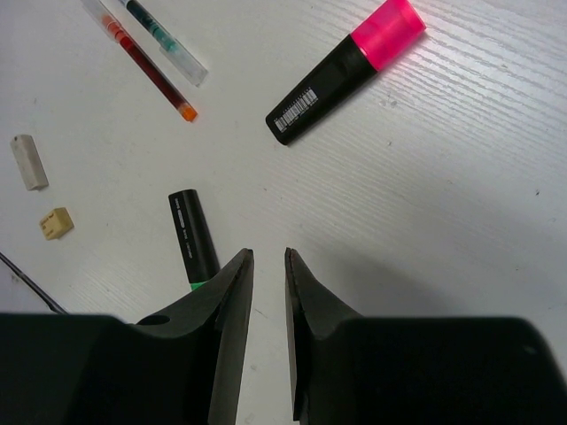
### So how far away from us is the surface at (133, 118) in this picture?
~0.290 meters

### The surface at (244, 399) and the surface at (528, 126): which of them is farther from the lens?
the surface at (244, 399)

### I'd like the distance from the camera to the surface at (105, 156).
~0.313 meters

